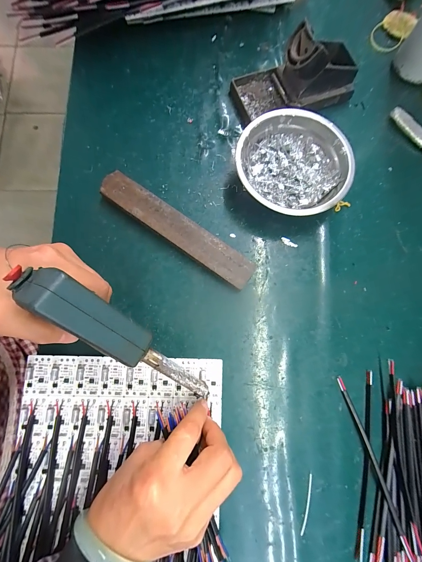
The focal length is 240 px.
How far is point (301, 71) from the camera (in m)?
0.251
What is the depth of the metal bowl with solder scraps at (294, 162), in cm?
27.7
